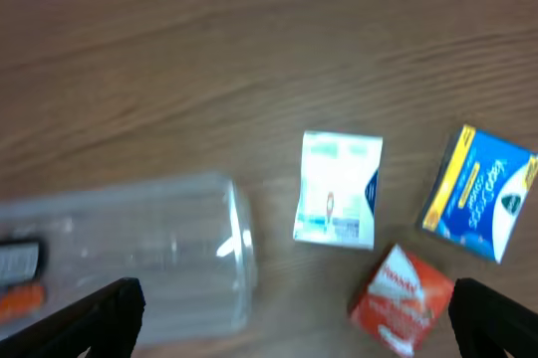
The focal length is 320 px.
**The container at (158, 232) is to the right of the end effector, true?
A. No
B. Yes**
A

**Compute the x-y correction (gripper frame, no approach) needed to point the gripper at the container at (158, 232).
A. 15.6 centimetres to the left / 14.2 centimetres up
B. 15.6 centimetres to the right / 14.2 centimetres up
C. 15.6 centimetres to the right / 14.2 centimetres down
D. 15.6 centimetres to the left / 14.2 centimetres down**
D

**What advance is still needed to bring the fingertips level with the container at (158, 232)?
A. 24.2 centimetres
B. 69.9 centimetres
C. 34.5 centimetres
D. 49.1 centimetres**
A

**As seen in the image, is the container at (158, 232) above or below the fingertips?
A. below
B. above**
B

